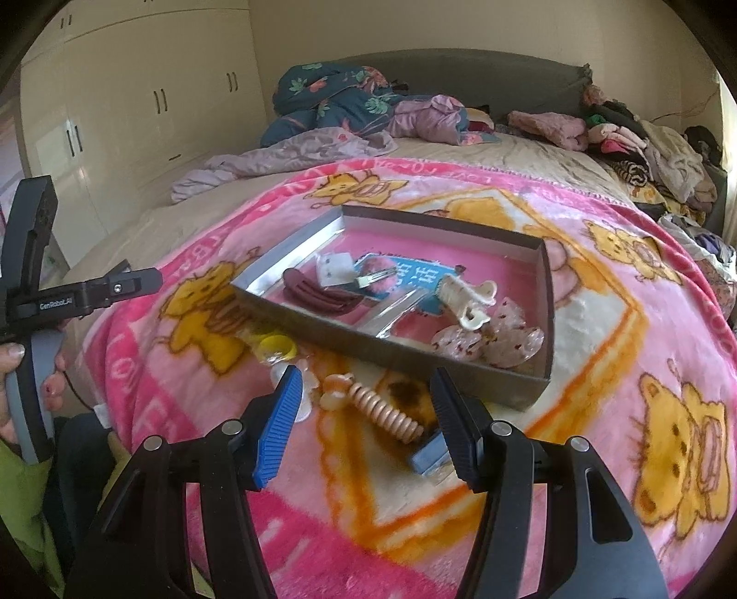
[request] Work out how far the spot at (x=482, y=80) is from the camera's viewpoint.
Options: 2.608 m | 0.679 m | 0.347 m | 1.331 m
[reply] 1.331 m
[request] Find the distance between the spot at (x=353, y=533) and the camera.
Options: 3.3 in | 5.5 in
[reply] 5.5 in
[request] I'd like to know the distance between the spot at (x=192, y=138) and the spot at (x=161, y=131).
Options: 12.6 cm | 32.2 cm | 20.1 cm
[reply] 32.2 cm
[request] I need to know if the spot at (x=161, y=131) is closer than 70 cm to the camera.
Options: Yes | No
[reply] No
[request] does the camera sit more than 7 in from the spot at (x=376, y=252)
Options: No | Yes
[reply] Yes
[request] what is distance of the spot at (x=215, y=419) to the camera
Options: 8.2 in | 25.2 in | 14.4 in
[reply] 8.2 in
